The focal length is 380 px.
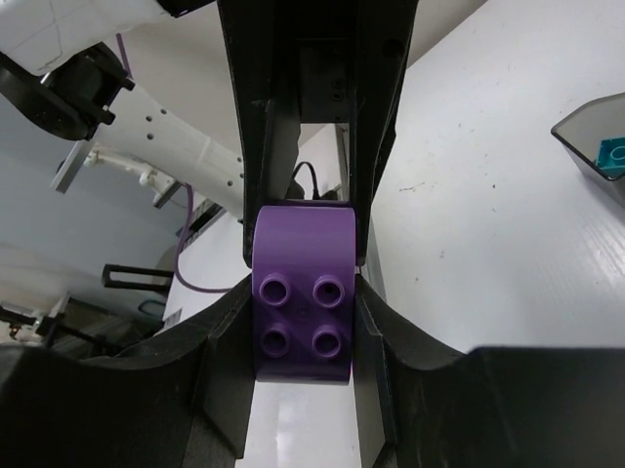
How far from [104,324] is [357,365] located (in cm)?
294.3

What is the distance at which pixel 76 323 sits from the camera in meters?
2.434

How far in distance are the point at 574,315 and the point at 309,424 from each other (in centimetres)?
31.0

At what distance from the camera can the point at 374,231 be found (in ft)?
1.760

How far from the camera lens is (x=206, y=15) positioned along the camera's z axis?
595 millimetres

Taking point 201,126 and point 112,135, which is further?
point 201,126

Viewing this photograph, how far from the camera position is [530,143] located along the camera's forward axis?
415 mm

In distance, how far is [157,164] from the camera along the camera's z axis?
17.16 inches

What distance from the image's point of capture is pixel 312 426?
0.449 metres

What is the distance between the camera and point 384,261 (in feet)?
1.620

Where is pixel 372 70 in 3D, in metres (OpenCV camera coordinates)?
(0.018, -0.056, 0.133)

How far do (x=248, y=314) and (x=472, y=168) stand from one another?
413mm

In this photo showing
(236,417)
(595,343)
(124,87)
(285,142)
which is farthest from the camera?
(124,87)

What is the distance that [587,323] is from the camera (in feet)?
0.983

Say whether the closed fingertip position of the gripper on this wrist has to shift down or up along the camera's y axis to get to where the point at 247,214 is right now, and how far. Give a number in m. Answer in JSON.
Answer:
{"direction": "up", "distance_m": 0.026}

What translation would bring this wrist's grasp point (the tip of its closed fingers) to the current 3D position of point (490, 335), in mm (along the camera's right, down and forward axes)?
(162, 77, 201)

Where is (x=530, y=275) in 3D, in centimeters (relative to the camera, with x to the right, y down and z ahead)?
(19.2, 4.1, 34.9)

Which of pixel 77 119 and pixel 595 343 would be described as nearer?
pixel 595 343

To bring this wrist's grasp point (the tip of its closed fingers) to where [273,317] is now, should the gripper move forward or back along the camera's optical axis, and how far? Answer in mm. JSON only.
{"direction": "back", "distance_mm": 31}

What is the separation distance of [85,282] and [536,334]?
2.723 metres

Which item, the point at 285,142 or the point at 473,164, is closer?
the point at 285,142

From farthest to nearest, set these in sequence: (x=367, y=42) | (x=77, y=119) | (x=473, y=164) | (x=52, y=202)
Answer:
1. (x=52, y=202)
2. (x=473, y=164)
3. (x=77, y=119)
4. (x=367, y=42)

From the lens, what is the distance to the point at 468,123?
500 mm

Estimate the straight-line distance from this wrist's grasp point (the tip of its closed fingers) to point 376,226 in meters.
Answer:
0.398

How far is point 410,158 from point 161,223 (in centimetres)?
241.5

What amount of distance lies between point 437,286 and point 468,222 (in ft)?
0.261

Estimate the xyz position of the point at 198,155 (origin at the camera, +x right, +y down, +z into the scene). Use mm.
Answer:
(-143, -89, 447)
